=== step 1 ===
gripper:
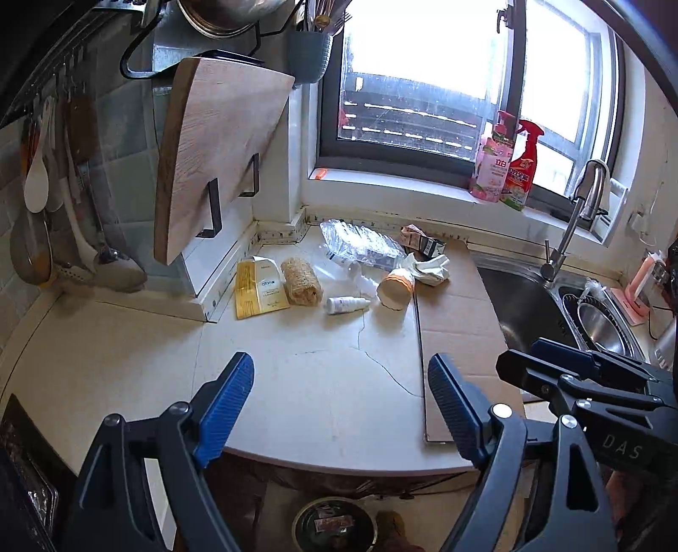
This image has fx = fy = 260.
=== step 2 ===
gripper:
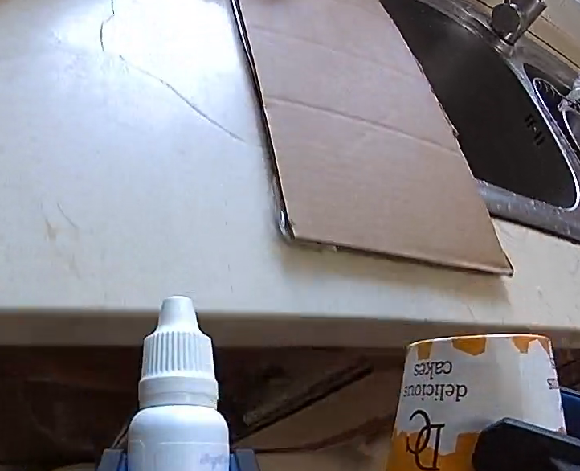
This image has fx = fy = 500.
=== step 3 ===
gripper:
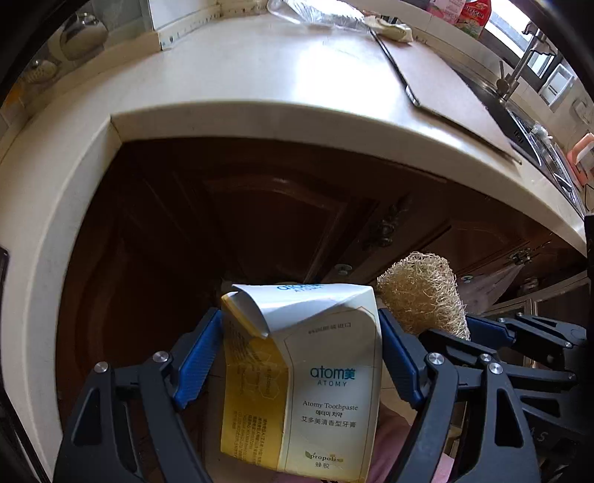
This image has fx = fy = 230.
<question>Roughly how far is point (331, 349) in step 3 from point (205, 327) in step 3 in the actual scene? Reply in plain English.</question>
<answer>Just about 0.056 meters.</answer>
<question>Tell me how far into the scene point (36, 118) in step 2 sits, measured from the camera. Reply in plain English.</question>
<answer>About 0.228 meters from the camera.</answer>
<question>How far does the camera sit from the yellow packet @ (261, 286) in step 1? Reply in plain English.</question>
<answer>Close to 0.455 meters.</answer>
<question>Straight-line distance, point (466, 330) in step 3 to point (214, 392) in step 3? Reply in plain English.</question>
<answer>They're about 0.848 meters apart.</answer>
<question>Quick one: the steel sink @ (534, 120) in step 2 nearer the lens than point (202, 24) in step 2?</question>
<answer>No</answer>
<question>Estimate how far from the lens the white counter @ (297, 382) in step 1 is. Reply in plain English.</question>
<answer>0.323 meters from the camera.</answer>
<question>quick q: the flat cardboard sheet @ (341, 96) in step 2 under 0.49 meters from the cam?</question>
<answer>Yes</answer>
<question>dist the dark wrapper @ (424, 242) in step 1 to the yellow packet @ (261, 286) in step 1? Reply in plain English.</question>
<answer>The distance is about 0.351 meters.</answer>
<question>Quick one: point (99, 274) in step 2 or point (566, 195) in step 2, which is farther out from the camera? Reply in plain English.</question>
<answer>The more distant is point (566, 195) in step 2.</answer>
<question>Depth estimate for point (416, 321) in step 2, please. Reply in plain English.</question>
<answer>0.260 meters from the camera.</answer>
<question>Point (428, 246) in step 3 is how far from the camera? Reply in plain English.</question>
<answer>Approximately 0.367 meters.</answer>
